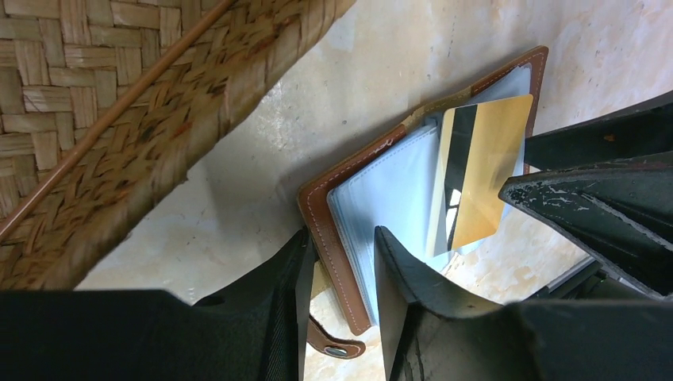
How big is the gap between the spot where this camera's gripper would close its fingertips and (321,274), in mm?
29

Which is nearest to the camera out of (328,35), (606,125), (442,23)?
(328,35)

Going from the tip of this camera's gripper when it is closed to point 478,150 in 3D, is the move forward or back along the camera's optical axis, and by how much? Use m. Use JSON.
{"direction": "forward", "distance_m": 0.024}

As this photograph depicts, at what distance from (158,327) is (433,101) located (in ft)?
0.509

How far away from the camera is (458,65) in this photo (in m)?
0.164

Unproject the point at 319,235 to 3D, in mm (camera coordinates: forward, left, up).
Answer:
(147, 10, -19)

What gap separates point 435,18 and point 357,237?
0.101 meters

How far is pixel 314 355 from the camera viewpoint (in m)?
0.190

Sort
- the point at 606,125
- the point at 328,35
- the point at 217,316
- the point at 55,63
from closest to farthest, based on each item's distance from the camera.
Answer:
the point at 217,316
the point at 55,63
the point at 328,35
the point at 606,125

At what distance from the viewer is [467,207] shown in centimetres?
18.7

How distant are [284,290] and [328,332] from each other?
120 mm

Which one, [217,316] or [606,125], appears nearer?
[217,316]

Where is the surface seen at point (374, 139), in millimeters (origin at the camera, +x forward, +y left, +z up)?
(153, -14, 23)

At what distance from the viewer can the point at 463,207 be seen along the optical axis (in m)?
0.185

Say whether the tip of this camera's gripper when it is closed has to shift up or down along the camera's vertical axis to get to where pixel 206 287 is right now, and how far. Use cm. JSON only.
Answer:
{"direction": "down", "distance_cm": 2.0}

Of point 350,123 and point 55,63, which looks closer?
point 55,63

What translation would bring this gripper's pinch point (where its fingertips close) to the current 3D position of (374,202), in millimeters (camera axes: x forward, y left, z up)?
(4, -14, 14)

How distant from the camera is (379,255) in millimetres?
118

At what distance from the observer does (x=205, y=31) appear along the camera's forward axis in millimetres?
98

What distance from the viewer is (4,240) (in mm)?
91

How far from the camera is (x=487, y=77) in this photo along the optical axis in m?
0.175

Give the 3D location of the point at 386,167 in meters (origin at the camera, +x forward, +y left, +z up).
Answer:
(0.150, -0.019, 0.010)

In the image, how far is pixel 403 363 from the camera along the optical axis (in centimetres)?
7.3

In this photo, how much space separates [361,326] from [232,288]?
0.118m

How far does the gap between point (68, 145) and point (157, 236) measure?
40 millimetres

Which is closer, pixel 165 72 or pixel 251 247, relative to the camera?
pixel 165 72

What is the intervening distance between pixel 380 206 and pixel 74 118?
4.48 inches
